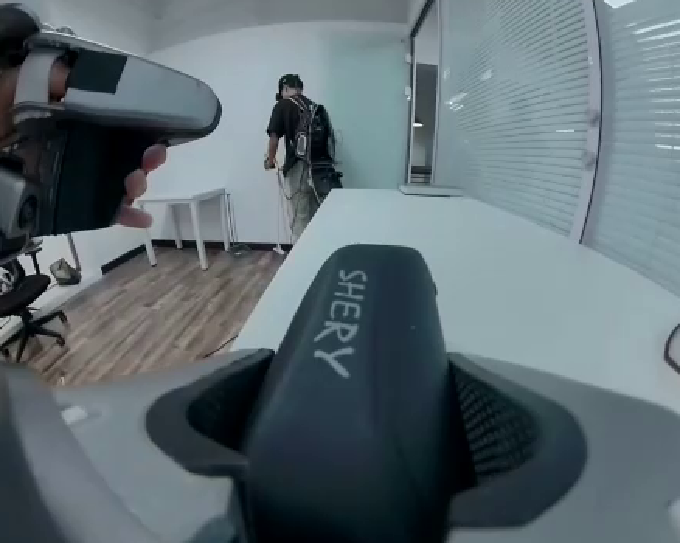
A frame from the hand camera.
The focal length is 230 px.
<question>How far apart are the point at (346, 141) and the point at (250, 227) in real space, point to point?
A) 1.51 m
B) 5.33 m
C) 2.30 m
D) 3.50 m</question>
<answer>A) 1.51 m</answer>
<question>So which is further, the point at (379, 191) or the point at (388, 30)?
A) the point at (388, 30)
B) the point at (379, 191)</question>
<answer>A) the point at (388, 30)</answer>
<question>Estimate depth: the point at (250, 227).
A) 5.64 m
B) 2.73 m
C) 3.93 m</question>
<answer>B) 2.73 m</answer>
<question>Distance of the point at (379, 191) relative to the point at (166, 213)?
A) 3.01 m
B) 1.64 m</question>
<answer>A) 3.01 m</answer>
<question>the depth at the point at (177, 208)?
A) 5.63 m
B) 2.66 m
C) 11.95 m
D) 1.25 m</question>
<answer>B) 2.66 m</answer>
